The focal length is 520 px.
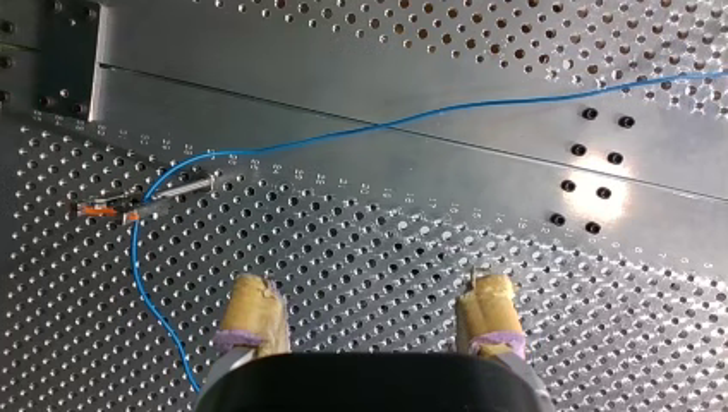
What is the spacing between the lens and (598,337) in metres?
0.461

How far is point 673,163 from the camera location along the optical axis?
0.427 meters

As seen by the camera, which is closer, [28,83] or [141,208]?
[141,208]

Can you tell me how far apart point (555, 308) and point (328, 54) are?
0.968 feet

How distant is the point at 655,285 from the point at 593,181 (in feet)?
0.356

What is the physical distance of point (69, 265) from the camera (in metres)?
0.487

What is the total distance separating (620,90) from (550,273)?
0.531 ft

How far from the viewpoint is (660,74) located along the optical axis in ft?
1.362

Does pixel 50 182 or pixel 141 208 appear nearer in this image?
pixel 141 208

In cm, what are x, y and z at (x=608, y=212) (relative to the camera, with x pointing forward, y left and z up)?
(43.9, -20.5, 0.7)

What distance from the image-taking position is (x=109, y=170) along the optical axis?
0.470 metres

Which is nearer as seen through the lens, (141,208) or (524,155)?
(141,208)

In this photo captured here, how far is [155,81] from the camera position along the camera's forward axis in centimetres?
44.8

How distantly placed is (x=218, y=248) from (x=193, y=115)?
0.394 ft

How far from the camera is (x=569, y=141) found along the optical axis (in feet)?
1.412

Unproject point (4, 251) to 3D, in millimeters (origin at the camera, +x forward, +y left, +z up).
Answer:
(489, 341, -29)

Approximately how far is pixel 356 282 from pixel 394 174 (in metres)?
0.104

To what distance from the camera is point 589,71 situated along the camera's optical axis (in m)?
0.421

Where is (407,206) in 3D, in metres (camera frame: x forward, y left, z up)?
(0.452, -0.036, 0.012)

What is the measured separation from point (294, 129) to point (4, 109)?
0.263 metres

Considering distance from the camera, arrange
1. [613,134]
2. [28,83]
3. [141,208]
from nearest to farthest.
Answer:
[141,208]
[613,134]
[28,83]

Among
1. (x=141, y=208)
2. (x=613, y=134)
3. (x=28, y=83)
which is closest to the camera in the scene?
(x=141, y=208)

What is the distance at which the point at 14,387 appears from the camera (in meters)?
0.516
